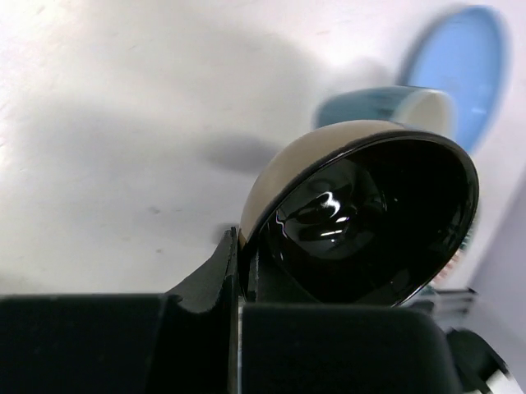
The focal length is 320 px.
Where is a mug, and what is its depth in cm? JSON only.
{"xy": [421, 108], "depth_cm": 27.0}
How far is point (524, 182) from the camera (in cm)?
66.0
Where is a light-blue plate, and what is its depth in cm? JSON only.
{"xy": [459, 59], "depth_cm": 40.2}
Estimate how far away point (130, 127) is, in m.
0.24
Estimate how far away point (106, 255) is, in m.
0.27
